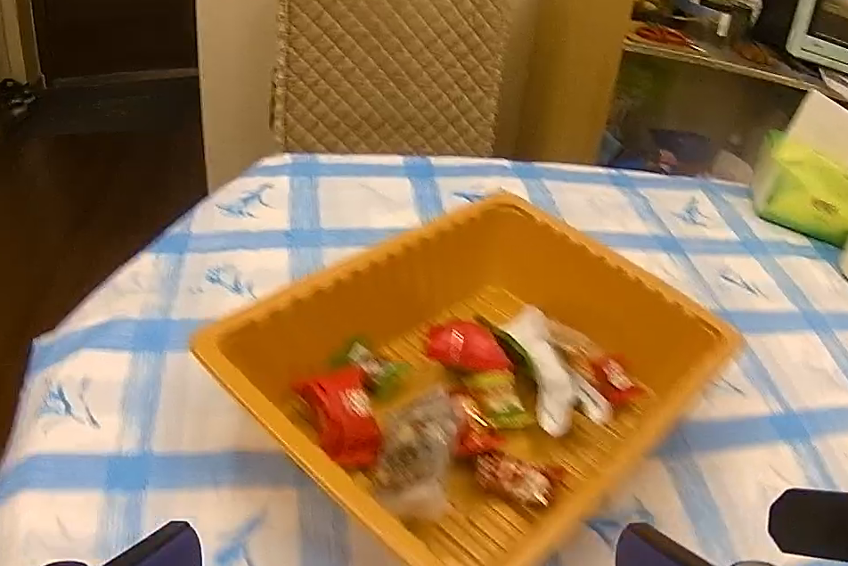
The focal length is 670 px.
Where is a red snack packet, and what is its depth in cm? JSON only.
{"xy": [348, 432], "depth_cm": 36.4}
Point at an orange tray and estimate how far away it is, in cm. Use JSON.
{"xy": [497, 255], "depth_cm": 49.2}
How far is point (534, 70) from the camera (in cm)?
134.5
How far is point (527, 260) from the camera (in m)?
0.482
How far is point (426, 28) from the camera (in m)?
1.100
